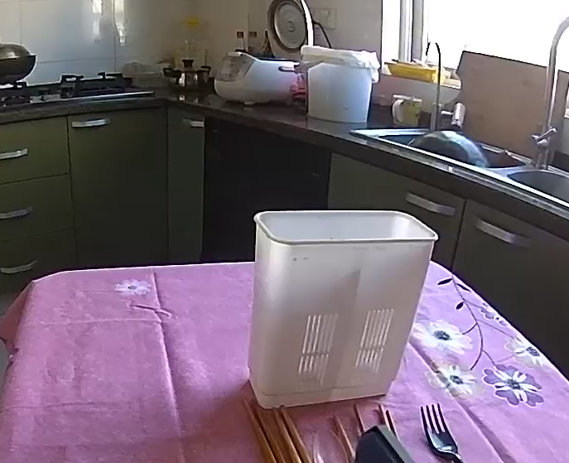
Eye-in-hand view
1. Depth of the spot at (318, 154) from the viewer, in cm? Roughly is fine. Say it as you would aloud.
one hundred thirty-three centimetres
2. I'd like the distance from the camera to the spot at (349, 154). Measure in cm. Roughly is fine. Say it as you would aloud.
one hundred twenty-four centimetres
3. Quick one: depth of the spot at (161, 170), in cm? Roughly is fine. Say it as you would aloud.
one hundred ninety-nine centimetres
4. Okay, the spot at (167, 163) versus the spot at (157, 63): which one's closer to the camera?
the spot at (167, 163)
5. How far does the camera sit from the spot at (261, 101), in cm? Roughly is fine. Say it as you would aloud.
one hundred seventy-one centimetres
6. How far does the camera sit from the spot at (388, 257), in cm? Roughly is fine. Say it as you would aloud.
thirty-nine centimetres
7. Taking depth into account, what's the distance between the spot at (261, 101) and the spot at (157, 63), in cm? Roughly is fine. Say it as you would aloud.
ninety-four centimetres
